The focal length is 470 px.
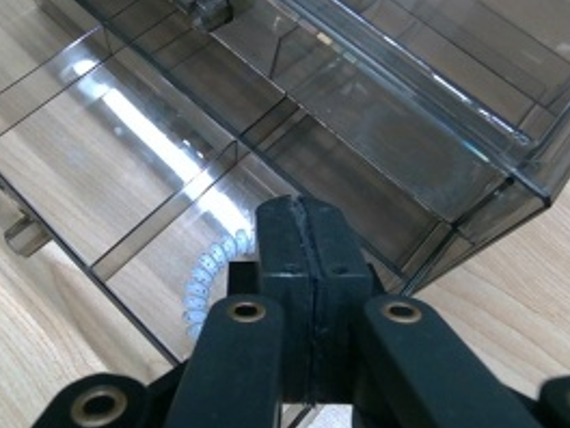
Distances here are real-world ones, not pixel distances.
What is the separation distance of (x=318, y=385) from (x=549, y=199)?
0.07m

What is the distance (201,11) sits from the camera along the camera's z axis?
13.6 cm

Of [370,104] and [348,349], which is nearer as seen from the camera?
[348,349]

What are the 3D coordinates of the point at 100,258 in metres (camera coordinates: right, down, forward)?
(-0.076, 0.018, 0.188)

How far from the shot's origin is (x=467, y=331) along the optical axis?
0.20m

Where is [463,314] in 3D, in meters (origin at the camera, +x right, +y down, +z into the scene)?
(0.076, 0.043, 0.209)

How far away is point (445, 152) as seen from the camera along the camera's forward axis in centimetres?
11.9

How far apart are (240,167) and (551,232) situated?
15.4 centimetres

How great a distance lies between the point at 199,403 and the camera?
0.05 metres

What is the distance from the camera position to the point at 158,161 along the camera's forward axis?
21.3cm

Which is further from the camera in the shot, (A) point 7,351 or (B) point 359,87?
(A) point 7,351

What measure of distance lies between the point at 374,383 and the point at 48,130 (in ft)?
0.65

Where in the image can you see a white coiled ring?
[214, 271]

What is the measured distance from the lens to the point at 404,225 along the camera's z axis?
221mm

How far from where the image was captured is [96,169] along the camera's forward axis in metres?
0.20

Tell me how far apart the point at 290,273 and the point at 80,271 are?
0.14 m

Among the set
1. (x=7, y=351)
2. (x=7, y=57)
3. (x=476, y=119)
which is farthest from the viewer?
(x=7, y=57)

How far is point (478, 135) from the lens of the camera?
114mm
